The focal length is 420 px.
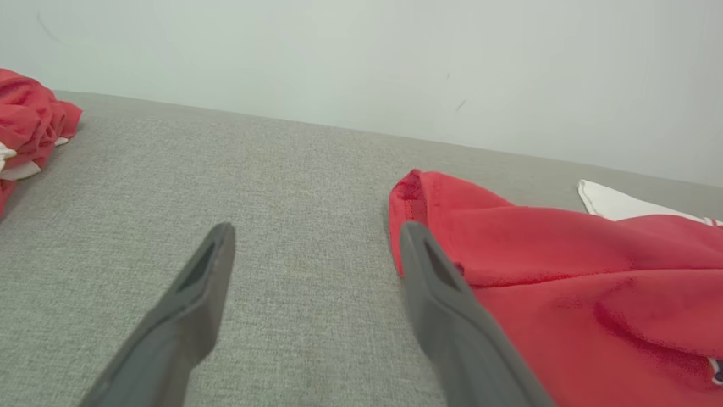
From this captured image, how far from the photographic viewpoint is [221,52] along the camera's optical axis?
55.4 cm

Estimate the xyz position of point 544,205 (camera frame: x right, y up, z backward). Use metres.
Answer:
(0.153, -0.002, -0.363)

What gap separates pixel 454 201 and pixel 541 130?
0.47 metres

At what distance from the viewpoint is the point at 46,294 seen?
0.18 meters

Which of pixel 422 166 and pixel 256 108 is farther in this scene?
pixel 256 108

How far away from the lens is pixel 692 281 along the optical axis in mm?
226

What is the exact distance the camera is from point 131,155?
29.9 cm

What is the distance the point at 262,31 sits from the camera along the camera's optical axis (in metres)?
0.55

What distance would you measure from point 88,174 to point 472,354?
0.955 ft

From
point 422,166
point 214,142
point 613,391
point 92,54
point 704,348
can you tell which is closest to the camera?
point 613,391

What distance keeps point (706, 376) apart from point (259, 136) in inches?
13.60

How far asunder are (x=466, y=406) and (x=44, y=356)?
0.18 m

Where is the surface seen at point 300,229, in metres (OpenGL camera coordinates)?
(-0.039, -0.017, -0.261)

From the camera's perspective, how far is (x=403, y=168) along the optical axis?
36.7 cm

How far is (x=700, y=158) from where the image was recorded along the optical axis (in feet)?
2.38

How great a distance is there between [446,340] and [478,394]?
1.4 centimetres

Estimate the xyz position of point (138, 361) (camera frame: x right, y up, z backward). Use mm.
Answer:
(-38, -27, -63)

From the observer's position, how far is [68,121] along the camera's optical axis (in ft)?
0.98

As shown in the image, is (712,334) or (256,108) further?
(256,108)

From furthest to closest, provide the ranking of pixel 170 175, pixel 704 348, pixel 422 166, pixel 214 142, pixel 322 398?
1. pixel 422 166
2. pixel 214 142
3. pixel 170 175
4. pixel 704 348
5. pixel 322 398

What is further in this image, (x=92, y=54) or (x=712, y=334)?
(x=92, y=54)

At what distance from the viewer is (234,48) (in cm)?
55.3

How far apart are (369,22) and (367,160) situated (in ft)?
0.92
